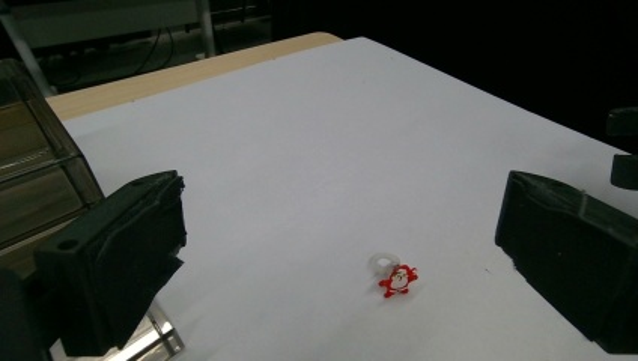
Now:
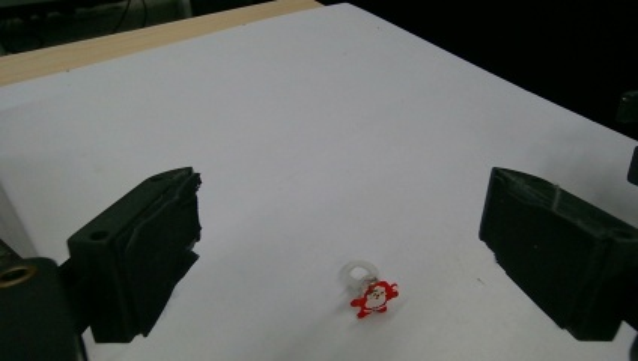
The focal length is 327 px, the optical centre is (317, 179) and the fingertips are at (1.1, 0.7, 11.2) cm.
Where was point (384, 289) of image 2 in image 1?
[406, 271]
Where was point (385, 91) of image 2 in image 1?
[400, 113]
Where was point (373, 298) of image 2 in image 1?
[397, 280]
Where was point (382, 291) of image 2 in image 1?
[405, 273]
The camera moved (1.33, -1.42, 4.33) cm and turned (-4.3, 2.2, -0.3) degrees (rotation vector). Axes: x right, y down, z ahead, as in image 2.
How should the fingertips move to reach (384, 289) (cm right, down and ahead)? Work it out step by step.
Match in image 1: (406, 271)
Lens distortion: small
With the camera's turn undone = (406, 271) rotated by (4.3, -2.2, 0.3) degrees = (391, 245)
Disparity in y = 245 - 289 = -44 px
Pixels from centre = 245 - 179 = 66 px
Depth = (focal length × move down - pixels from centre × move ahead) / disparity = (327 × (-1.42) - 66 × 4.33) / (-44) = (-464.34 - 285.78) / (-44) = -750.12 / (-44) = 17.0 cm
Right of the camera = (x - centre x) × depth / focal length = (384 - 317) × 17.0 / 327 = 3.5 cm
Down from the camera = (y - centre y) × depth / focal length = (289 - 179) × 17.0 / 327 = 5.7 cm
Offset = (right, down, depth) - fingertips = (3.5, 5.7, 17.0) - (1.1, 0.7, 11.2) = (2.4, 5.0, 5.8) cm
Between the fingers? no
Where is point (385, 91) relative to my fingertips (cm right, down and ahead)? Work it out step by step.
Match in image 1: (400, 113)
Lens distortion: small
With the camera's turn undone = (400, 113) rotated by (4.3, -2.2, 0.3) degrees = (389, 88)
Disparity in x = 389 - 385 = 4 px, too small to triangulate
Depth ≈ 34.8 cm
Right of the camera = (x - centre x) × depth / focal length = (385 - 317) × 34.8 / 327 = 7.2 cm
Down from the camera = (y - centre y) × depth / focal length = (91 - 179) × 34.8 / 327 = -9.4 cm
Offset = (right, down, depth) - fingertips = (7.2, -9.4, 34.8) - (1.1, 0.7, 11.2) = (6.1, -10.1, 23.6) cm
Between the fingers? no
